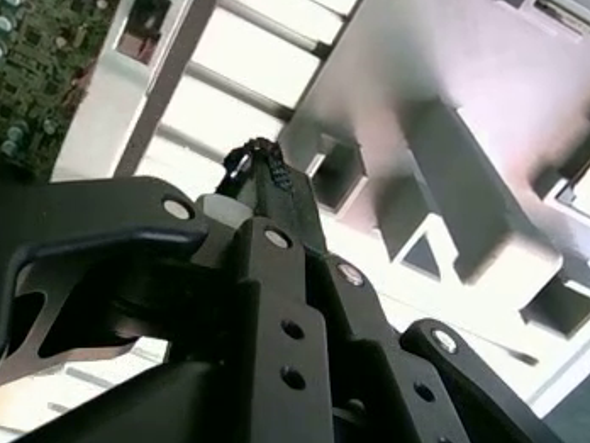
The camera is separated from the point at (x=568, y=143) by 38.9 centimeters.
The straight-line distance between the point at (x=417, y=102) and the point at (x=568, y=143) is 8.9 centimeters.
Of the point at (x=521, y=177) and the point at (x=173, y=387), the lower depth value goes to the point at (x=173, y=387).
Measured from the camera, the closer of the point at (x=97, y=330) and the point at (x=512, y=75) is the point at (x=97, y=330).
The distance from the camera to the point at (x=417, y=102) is 37.2 centimeters.
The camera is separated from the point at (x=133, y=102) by 19.0 centimeters.
